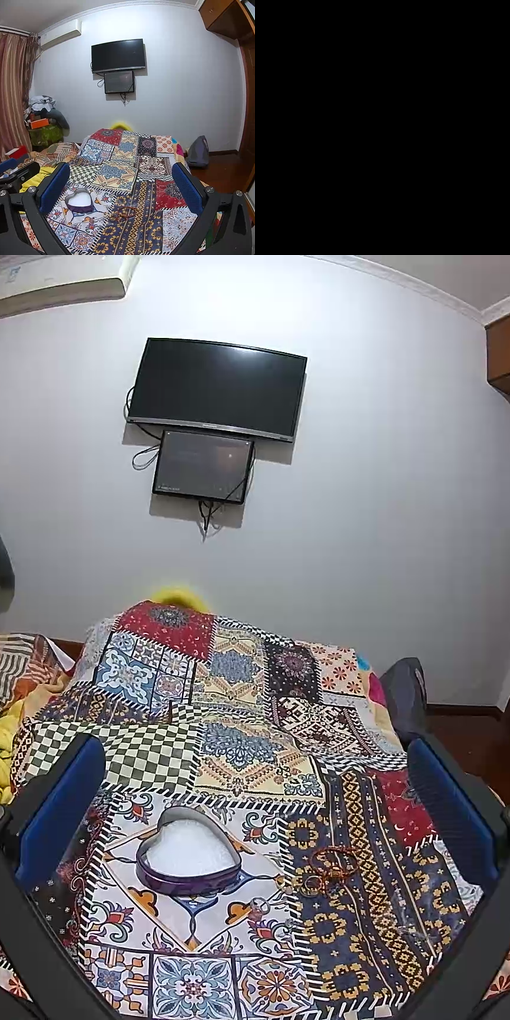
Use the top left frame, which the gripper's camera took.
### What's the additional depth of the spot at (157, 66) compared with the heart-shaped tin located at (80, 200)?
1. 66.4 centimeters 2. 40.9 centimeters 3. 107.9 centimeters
3

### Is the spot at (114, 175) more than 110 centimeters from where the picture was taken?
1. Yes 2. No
2

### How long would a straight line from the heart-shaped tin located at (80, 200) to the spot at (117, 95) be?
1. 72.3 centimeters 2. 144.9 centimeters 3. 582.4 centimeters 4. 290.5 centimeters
2

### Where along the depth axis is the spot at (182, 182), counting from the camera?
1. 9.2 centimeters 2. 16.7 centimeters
1

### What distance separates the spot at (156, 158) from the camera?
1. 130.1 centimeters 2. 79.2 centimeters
2

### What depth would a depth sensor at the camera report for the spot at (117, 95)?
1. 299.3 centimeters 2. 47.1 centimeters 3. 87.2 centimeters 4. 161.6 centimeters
4

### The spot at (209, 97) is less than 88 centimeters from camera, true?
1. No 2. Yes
1

